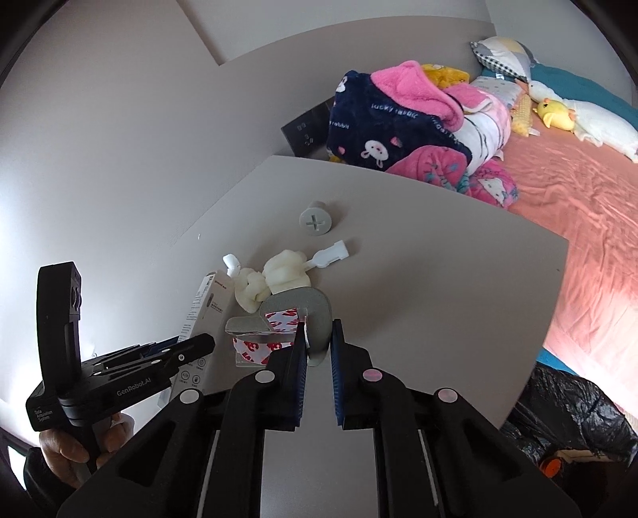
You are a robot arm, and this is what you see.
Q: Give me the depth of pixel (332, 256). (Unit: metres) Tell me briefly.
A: Roughly 0.21m from the viewpoint.
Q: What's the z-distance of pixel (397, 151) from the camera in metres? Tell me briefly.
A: About 0.36m from the camera.
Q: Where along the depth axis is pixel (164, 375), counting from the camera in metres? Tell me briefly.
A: Around 0.12m.
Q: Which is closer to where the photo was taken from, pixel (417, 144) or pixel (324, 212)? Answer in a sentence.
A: I'd say pixel (324, 212).
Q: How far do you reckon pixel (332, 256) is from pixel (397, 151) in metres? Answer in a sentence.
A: The distance is about 0.27m.
